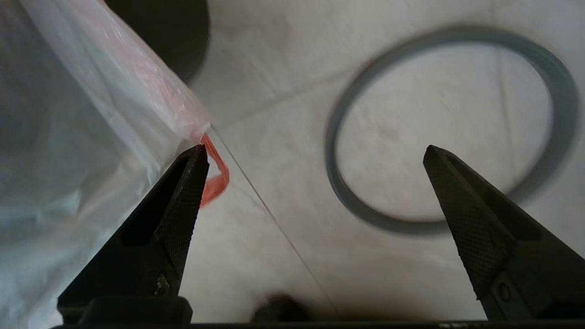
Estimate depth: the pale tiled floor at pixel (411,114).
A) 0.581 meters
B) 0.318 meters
B)
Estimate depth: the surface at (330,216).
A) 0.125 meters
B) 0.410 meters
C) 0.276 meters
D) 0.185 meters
B)
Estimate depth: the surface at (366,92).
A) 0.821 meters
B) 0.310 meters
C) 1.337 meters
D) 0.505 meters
B)
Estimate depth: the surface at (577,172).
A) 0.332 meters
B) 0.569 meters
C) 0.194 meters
A)
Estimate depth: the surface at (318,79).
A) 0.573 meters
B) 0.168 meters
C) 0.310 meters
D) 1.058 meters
C)
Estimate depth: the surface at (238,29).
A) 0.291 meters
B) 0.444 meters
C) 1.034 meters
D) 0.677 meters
A)
